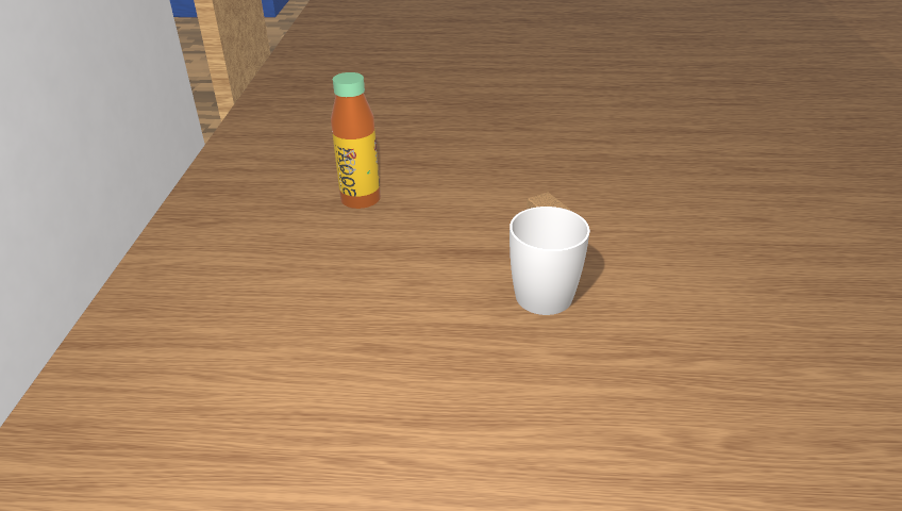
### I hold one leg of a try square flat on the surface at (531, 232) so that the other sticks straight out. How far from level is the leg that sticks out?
~4°

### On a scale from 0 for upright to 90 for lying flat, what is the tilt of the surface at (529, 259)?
~2°

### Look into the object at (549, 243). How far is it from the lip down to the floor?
~7 centimetres

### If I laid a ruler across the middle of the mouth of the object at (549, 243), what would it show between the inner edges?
~6 centimetres

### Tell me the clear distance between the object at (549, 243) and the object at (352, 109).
~19 centimetres

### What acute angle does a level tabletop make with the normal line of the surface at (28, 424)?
~90°

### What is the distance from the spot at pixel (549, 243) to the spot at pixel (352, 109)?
~23 centimetres

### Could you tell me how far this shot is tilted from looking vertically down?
~54°

